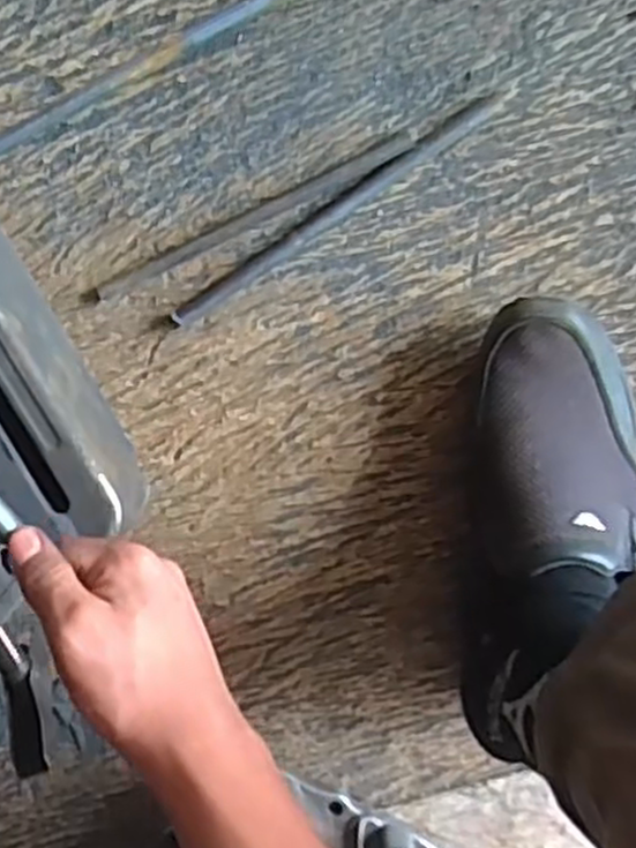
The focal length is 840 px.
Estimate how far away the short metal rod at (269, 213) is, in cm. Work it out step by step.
Edges: (96, 301), (411, 138)
Real size: about 22.8 cm
Size in pixels = sqrt((411 - 96)^2 + (301 - 138)^2) = 355 px
Distance from the camera = focal length * real size / size in pixels = 840 * 22.8 / 355 = 53.9 cm
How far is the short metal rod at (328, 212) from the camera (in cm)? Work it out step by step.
Edges: (174, 324), (498, 98)
Real size: about 25.1 cm
Size in pixels = sqrt((498 - 174)^2 + (324 - 98)^2) = 395 px
Distance from the camera = focal length * real size / size in pixels = 840 * 25.1 / 395 = 53.4 cm
